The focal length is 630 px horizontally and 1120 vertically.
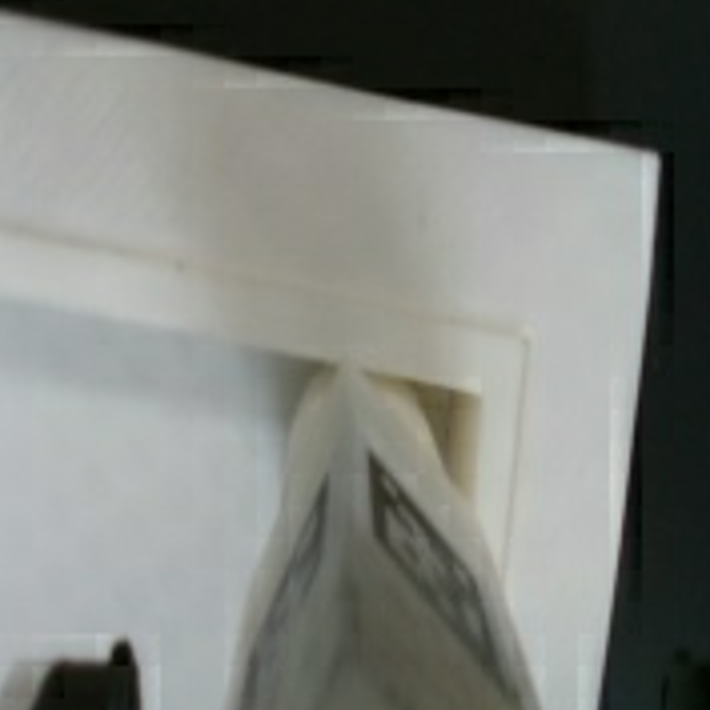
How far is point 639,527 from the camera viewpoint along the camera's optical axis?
0.485 feet

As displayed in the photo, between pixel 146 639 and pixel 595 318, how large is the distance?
0.339ft

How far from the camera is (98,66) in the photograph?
10.5cm

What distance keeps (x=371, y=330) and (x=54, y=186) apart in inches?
2.18

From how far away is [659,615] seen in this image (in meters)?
0.15

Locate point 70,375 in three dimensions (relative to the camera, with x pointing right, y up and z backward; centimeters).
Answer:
(-6.1, -0.2, -13.7)

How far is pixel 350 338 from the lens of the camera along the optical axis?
11.2 centimetres

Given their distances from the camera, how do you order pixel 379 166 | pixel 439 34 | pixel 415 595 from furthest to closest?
pixel 439 34
pixel 379 166
pixel 415 595

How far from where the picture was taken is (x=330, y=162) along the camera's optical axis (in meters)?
0.11

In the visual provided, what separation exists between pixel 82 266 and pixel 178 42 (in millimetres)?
38

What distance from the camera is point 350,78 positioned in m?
0.13

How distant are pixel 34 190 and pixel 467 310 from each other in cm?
7.5

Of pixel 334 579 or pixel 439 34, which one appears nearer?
pixel 334 579

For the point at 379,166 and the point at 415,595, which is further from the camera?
the point at 379,166

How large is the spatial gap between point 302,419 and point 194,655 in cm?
4.3

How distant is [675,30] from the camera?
13.6 cm

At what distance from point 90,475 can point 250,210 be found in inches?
2.27

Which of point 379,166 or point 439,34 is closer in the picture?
point 379,166

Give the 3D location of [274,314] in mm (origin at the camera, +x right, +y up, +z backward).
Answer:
(-14, 4, -111)

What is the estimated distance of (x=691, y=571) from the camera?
0.15 metres

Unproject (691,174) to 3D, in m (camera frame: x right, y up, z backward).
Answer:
(0.074, 0.022, -0.139)

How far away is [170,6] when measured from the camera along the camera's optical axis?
13.1 centimetres

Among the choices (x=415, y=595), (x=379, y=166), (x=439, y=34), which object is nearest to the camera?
(x=415, y=595)
